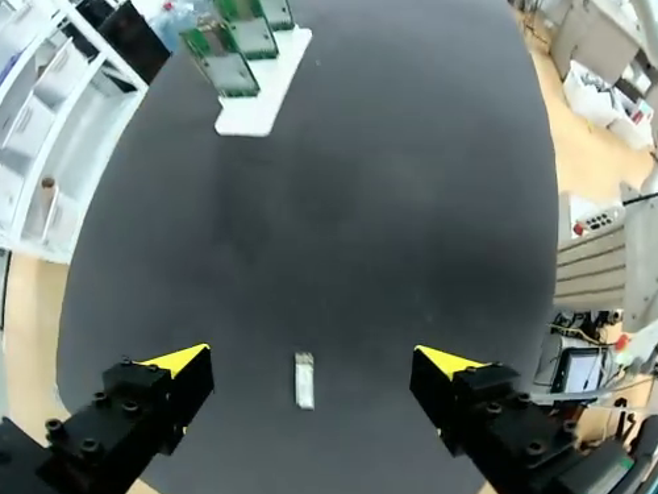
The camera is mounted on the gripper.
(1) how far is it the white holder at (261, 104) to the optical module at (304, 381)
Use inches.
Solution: 13.2 inches.
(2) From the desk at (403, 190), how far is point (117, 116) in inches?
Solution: 71.6 inches.
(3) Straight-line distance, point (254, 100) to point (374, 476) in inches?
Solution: 18.7 inches.
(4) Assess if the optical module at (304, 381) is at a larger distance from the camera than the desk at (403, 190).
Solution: No.
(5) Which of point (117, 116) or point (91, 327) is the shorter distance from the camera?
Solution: Point (91, 327).
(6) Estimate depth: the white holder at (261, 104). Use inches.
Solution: 12.8 inches.
